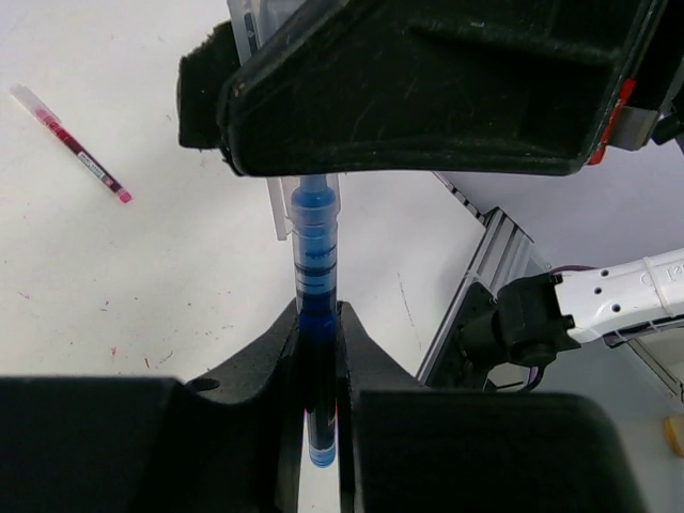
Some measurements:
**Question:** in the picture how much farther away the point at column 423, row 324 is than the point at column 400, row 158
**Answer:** 0.45 m

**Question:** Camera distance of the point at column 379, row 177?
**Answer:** 0.60 m

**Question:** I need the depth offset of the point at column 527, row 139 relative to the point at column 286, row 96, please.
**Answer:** 0.03 m

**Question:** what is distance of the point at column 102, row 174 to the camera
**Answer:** 0.39 m

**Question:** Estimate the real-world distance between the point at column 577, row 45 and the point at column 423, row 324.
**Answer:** 0.47 m

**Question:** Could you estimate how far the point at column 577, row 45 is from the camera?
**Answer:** 0.08 m

